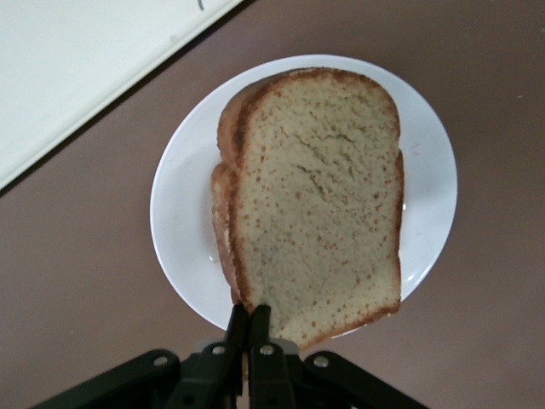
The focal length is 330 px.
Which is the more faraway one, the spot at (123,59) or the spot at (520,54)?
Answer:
the spot at (520,54)
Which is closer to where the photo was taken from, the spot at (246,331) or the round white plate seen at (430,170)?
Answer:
the spot at (246,331)
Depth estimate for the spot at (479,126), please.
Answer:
262 mm
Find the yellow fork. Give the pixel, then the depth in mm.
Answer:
I'd need a view that shows the yellow fork, and this one doesn't.
